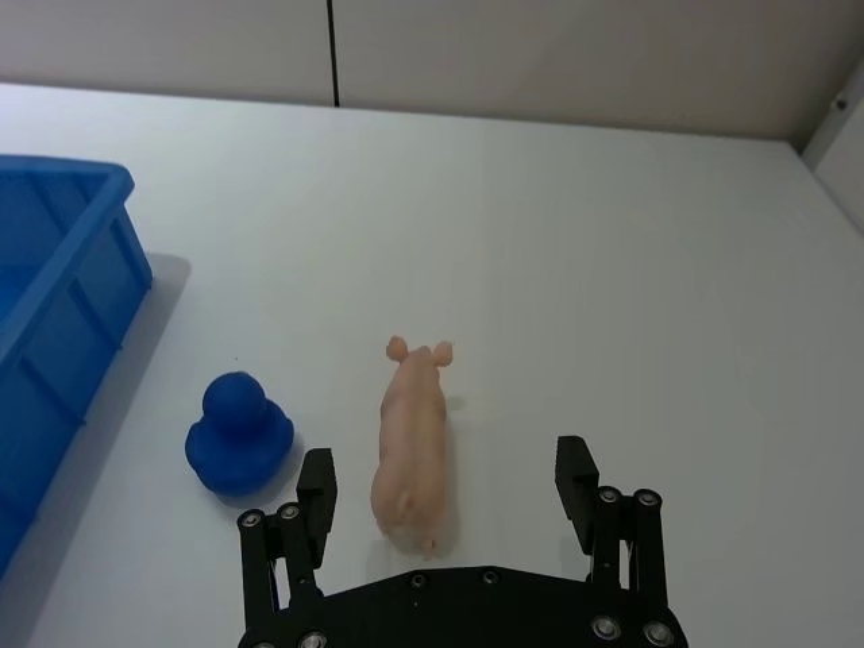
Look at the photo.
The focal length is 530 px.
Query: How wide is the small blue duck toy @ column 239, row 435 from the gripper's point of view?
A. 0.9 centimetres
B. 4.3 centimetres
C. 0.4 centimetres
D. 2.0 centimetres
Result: B
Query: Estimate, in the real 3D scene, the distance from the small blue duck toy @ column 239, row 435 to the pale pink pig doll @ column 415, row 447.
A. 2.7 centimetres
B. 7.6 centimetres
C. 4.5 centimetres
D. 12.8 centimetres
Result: B
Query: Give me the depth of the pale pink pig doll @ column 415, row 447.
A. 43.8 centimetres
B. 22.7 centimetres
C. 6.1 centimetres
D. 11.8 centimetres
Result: B
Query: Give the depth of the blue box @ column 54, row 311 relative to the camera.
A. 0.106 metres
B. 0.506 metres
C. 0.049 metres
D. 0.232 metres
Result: D
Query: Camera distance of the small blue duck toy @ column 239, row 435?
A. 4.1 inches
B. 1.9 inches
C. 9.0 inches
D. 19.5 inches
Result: C
